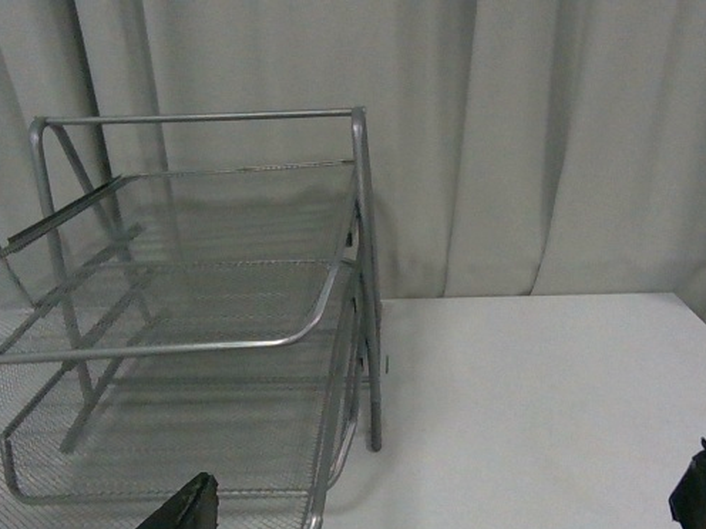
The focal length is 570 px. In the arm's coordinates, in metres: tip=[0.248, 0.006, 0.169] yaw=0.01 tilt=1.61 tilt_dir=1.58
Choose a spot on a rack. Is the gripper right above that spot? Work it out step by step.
Rack: pixel (181, 347)
Where the gripper would land: below the picture
Error right in the picture ≈ -0.128 m
Error up in the picture ≈ 0.217 m
Picture right, in the arm's axes = (cos(yaw), sin(yaw)) = (cos(0.01), sin(0.01)) = (1.000, 0.010)
Picture up, in the arm's axes = (-sin(yaw), cos(yaw)) = (-0.010, 1.000)
Move = error right * picture right + error up * picture up = -0.128 * (1.000, 0.010) + 0.217 * (-0.010, 1.000) = (-0.130, 0.216) m
Goal = tip + move = (0.248, 0.006) + (-0.130, 0.216) = (0.118, 0.222) m
Length of the move = sqrt((-0.130)^2 + 0.216^2) = 0.252 m
Lined up (within 0.02 m)? 0.252 >= 0.02, so no
